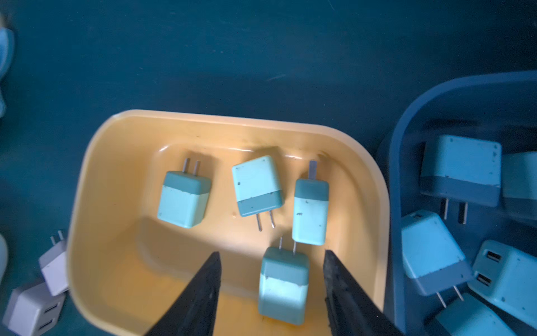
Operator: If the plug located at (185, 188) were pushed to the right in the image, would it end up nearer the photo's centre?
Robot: yes
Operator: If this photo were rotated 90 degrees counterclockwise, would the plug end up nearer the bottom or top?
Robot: bottom
